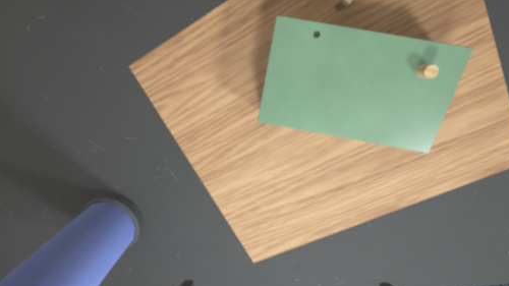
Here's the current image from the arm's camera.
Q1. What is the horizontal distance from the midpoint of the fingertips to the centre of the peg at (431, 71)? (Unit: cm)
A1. approximately 16 cm

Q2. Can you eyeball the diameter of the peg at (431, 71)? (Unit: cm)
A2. approximately 1 cm

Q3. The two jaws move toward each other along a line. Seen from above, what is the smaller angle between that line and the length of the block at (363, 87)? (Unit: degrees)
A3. approximately 9 deg

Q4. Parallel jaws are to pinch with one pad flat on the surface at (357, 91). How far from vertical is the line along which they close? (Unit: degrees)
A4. approximately 0 deg

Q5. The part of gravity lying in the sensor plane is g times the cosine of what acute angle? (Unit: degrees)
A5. approximately 73 deg

